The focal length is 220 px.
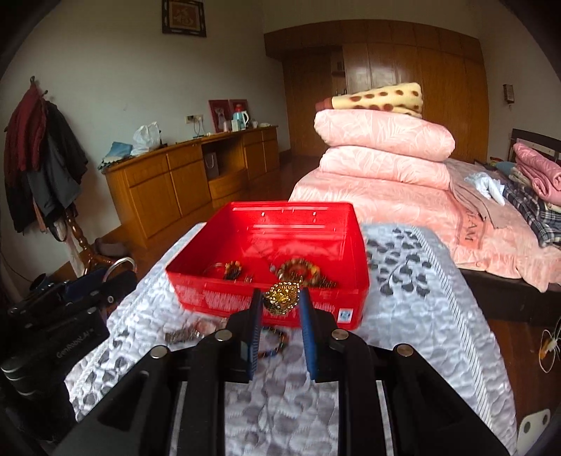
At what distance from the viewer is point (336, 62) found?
101.03 inches

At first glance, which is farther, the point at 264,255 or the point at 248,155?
the point at 248,155

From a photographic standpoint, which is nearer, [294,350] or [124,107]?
[294,350]

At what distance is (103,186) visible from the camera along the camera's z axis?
1.326 meters

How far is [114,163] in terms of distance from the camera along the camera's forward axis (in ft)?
3.694

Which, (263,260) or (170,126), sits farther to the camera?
(170,126)

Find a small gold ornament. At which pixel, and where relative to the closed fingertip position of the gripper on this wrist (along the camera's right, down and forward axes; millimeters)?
(281, 298), offset (-1, -1, -3)

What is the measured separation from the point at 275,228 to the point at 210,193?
1.684 metres

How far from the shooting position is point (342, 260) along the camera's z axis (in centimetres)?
34.8

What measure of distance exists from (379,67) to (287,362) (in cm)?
361.0

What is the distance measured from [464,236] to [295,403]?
80.8 centimetres

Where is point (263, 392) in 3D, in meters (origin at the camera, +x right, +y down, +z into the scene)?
(-0.017, 0.152, 0.173)

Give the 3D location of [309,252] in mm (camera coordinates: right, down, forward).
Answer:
(51, 23, 377)

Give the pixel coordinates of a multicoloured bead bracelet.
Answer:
[280,347]

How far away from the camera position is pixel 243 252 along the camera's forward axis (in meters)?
0.393

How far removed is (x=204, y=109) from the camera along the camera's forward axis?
211.5 centimetres

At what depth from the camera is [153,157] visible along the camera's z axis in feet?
4.310

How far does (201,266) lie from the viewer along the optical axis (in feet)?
1.086

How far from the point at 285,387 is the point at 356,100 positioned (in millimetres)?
1046
